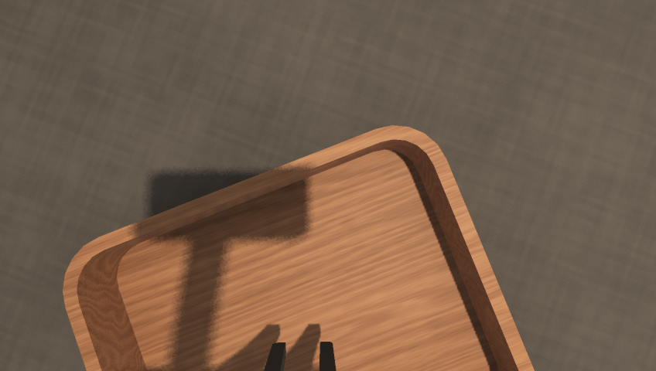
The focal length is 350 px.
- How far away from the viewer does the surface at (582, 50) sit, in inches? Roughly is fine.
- ~7 inches
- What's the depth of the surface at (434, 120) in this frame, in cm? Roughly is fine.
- ~18 centimeters
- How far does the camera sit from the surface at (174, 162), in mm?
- ~181 millimeters
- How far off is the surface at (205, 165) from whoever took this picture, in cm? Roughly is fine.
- ~18 centimeters
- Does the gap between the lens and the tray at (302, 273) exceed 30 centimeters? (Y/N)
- N
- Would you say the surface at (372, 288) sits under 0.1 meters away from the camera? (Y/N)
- N
